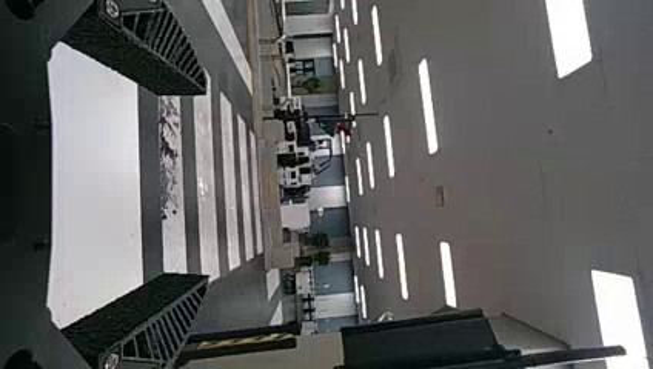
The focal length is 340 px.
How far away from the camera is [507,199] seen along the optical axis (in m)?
2.80

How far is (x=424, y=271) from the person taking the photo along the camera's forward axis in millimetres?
5241

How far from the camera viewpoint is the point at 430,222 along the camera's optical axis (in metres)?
4.79

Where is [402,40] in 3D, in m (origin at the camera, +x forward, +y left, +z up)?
(5.439, -1.156, 2.328)

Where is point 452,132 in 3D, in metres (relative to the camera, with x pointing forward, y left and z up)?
(3.805, -1.369, 0.572)

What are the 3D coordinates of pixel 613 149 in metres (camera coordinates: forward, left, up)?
(1.765, -1.500, 0.177)

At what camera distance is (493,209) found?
9.980 ft

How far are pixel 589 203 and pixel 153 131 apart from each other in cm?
285.0

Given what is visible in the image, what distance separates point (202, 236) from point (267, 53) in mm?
5264

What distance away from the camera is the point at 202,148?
3.38 metres

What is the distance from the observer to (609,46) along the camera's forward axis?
5.722 ft

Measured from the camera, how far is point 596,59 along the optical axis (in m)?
1.82

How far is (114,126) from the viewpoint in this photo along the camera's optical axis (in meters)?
0.60

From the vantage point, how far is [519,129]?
8.424ft

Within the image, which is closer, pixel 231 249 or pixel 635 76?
pixel 635 76

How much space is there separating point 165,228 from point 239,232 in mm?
2242

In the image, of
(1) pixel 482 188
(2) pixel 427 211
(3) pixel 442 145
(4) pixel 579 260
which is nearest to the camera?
(4) pixel 579 260

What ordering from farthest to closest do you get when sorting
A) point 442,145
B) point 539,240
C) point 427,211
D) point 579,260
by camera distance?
point 427,211
point 442,145
point 539,240
point 579,260

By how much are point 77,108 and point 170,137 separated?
229.8cm

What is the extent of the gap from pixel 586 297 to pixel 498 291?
3.468 feet

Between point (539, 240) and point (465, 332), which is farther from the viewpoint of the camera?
point (539, 240)

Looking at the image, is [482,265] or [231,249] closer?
[482,265]

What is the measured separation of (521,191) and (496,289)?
1042mm
